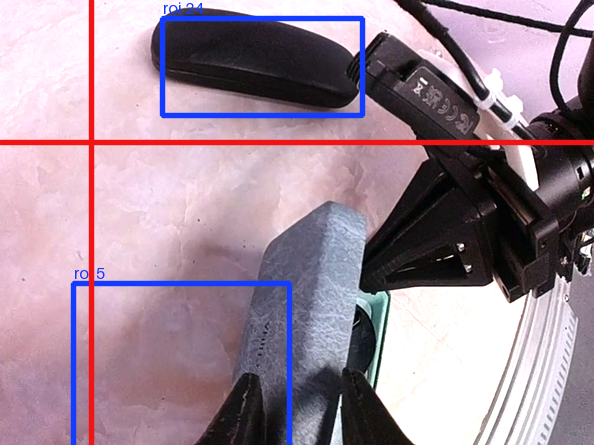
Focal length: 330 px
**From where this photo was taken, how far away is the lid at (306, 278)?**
It's about 4.4 inches away.

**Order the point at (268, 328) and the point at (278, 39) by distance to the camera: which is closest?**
The point at (268, 328) is closest.

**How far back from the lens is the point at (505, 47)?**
That's 16.5 inches.

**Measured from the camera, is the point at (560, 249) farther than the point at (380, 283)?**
yes

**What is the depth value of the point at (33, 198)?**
About 5.7 inches from the camera.

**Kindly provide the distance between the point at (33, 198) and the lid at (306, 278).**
It comes to 6.4 inches.

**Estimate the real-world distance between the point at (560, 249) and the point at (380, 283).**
~12.1 inches

